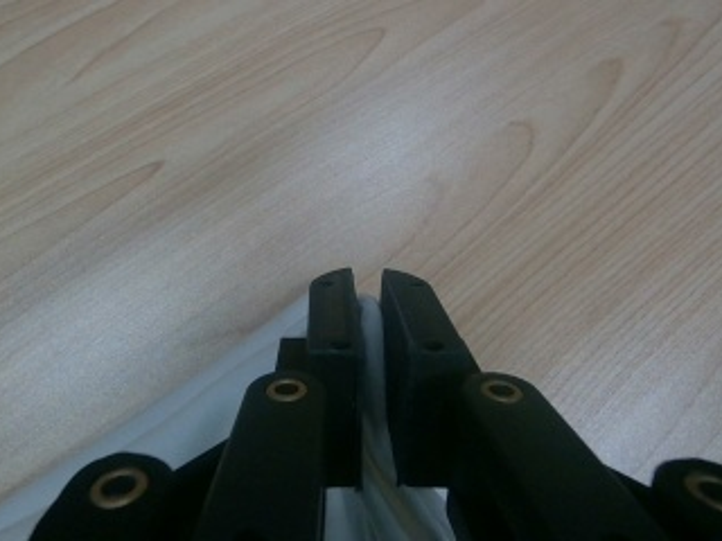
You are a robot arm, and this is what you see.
The distance of the surface at [104, 287] from the surface at [504, 402] is about 12.4cm.
The distance of the surface at [558, 167] from the surface at [452, 469] is about 13.5cm.
The distance of the surface at [238, 100] from the surface at [414, 411] is about 13.5cm.
Taking the surface at [104, 287] as the reference, the surface at [238, 100] is farther away by 2.7cm.
